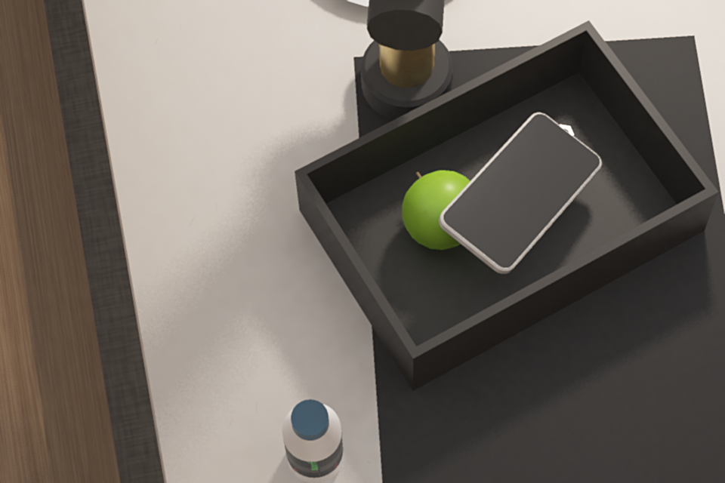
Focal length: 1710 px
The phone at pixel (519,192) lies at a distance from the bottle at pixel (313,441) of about 0.29 metres.
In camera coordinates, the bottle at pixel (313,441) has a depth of 1.35 metres.
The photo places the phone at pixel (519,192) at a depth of 1.46 metres.
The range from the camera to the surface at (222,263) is 1.51 metres.
